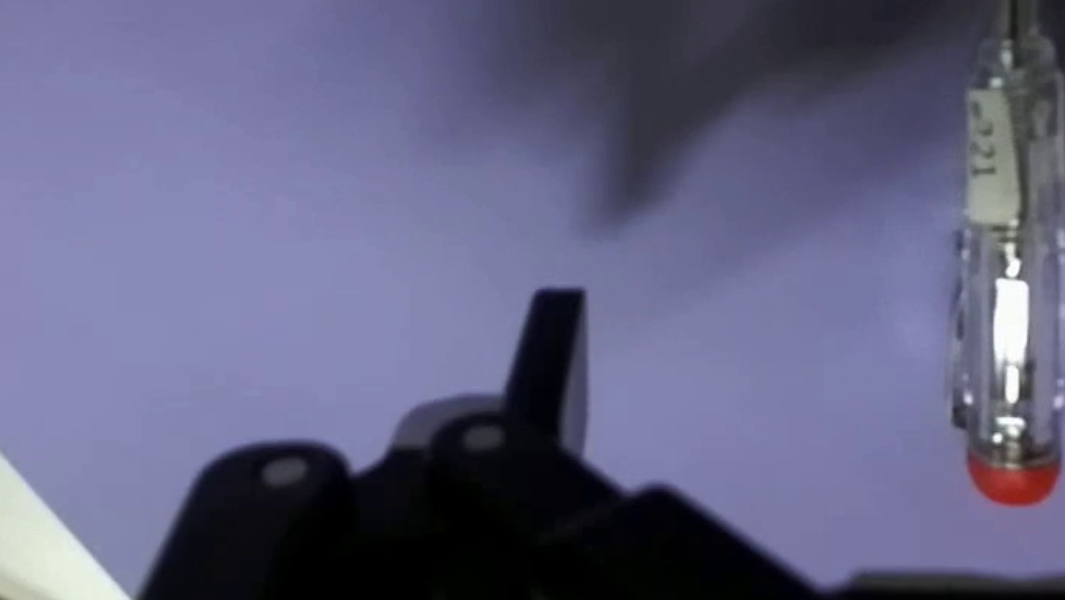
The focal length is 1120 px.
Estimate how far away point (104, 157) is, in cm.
19.7
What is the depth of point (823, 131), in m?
0.18
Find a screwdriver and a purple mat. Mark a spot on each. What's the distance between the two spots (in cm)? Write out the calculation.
Screwdriver: pixel (1012, 265), depth ~ 17.3 cm
Purple mat: pixel (162, 37), depth ~ 18.7 cm
Difference in the image plane ~ 14.3 cm
Depth difference = 18.7 - 17.3 = 1.4 cm
Straight-line distance = sqrt(difference in the image plane**2 + depth difference**2) = sqrt(14.3**2 + 1.4**2) = 14.4 cm
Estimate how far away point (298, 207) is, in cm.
19.6
